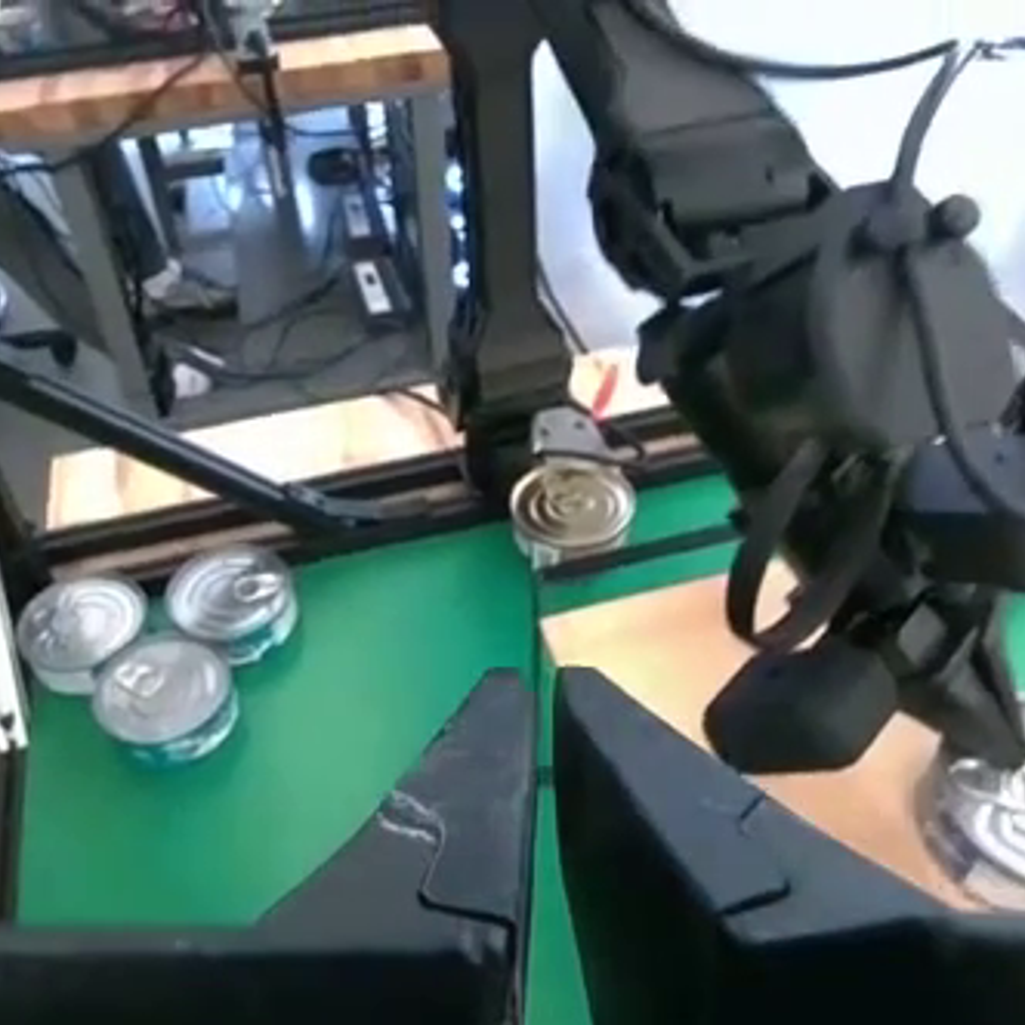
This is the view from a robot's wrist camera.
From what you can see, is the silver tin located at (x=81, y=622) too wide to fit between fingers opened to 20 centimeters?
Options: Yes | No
No
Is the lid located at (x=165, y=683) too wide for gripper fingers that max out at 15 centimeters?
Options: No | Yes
No
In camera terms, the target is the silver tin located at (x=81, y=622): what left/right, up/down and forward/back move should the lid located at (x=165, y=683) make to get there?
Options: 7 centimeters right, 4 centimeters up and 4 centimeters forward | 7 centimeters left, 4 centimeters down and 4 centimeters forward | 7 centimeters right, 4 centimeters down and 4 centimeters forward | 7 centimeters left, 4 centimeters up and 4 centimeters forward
7 centimeters left, 4 centimeters up and 4 centimeters forward
